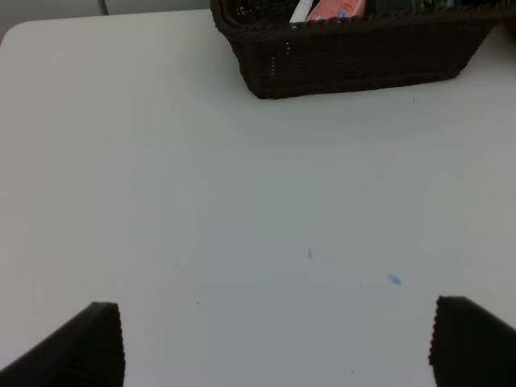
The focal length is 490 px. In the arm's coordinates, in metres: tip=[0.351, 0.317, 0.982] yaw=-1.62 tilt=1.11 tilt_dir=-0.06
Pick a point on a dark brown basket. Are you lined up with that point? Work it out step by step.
Dark brown basket: pixel (354, 60)
Going straight down, the gripper lands: below the picture
Gap right in the picture ≈ 0.096 m
Gap up in the picture ≈ 0.373 m
Picture right, in the arm's axes = (cos(yaw), sin(yaw)) = (cos(-1.62), sin(-1.62)) = (-0.049, -0.999)
Picture up, in the arm's axes = (-sin(yaw), cos(yaw)) = (0.999, -0.049)
Move = gap right × picture right + gap up × picture up = 0.096 × (-0.049, -0.999) + 0.373 × (0.999, -0.049) = (0.368, -0.114) m
Goal = tip + move = (0.351, 0.317) + (0.368, -0.114) = (0.719, 0.203) m
Length of the move = √(0.368² + (-0.114)²) = 0.385 m
Lined up (within 0.02 m)? 0.385 ≥ 0.02, so no
